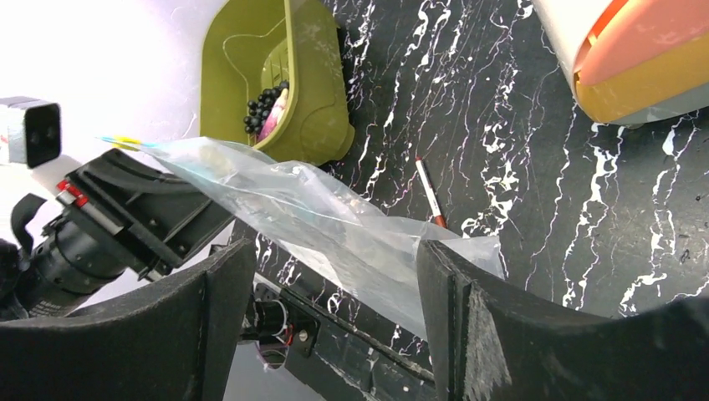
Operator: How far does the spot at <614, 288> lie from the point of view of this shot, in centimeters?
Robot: 37.1 cm.
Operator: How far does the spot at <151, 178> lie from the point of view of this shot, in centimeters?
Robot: 28.4 cm.
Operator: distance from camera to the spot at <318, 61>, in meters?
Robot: 0.598 m.
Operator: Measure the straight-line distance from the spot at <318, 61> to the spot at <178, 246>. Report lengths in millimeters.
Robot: 419 mm.
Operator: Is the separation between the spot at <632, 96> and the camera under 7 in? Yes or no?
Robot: No.
